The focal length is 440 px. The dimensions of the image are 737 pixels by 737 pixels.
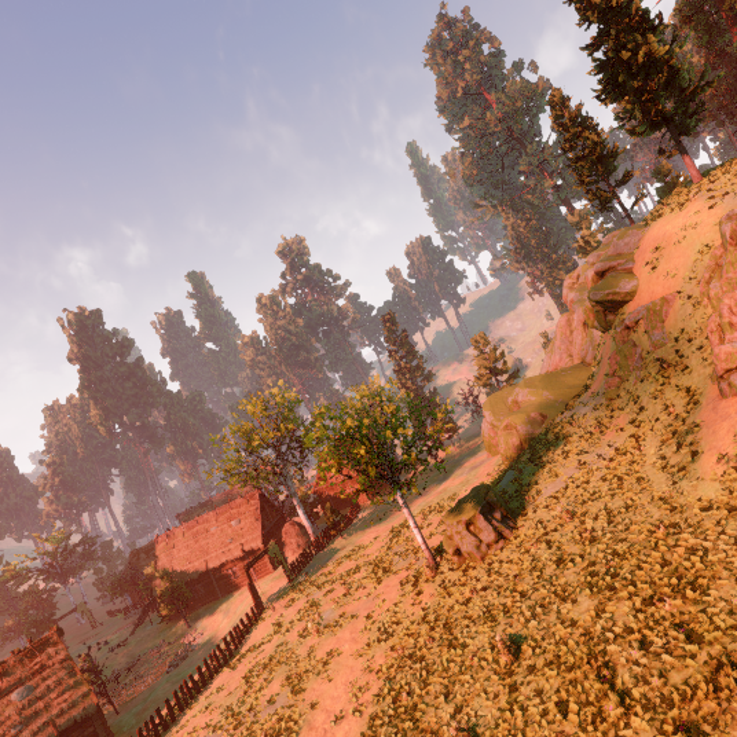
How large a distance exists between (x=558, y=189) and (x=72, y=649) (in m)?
90.5

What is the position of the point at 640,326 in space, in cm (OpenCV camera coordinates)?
(1446, -223, 2270)

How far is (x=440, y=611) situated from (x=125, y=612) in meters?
54.9

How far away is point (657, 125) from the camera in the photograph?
24607 mm

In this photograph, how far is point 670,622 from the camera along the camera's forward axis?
1111 cm

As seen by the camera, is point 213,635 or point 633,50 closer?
point 633,50

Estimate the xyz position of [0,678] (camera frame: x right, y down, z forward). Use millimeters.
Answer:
(-22681, 19152, 28858)

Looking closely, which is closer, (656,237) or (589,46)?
(656,237)

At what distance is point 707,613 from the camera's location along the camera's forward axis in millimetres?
10629

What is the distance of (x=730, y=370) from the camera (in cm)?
1558

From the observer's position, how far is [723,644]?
9.83 metres

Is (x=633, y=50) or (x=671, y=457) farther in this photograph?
(x=633, y=50)

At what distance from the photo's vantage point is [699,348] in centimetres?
1849

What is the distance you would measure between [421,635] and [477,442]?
40937mm

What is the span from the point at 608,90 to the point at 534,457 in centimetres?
2312

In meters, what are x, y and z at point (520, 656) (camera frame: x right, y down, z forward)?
(4.82, 9.08, 13.94)

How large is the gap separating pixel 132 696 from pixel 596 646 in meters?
39.3

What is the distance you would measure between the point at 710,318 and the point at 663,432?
5127mm

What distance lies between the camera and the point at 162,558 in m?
48.4

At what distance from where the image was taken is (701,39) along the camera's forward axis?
145 feet

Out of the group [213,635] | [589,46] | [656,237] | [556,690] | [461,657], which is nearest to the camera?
[556,690]

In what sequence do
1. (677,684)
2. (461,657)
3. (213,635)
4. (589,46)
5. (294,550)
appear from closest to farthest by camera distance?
(677,684), (461,657), (589,46), (213,635), (294,550)

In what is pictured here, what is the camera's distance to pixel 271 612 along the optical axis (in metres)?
32.6
